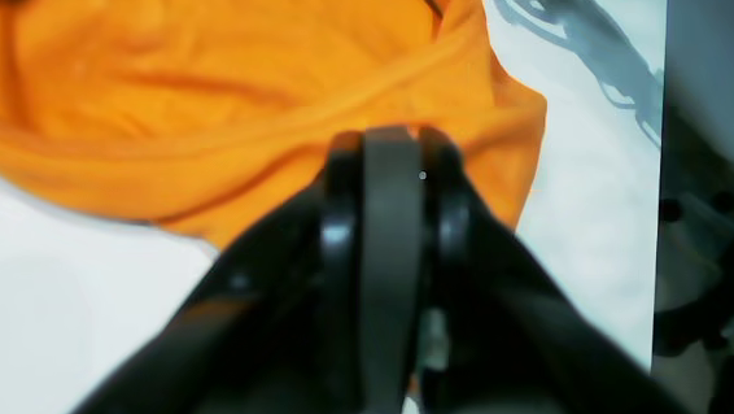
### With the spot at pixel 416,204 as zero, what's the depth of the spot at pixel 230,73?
about 16 centimetres

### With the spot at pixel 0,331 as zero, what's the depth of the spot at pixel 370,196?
about -9 centimetres

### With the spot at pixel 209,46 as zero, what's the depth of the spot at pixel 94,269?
about -5 centimetres

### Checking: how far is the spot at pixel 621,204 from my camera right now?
about 36 centimetres

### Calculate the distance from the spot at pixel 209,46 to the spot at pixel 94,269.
about 9 centimetres

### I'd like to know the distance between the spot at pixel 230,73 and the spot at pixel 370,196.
about 17 centimetres

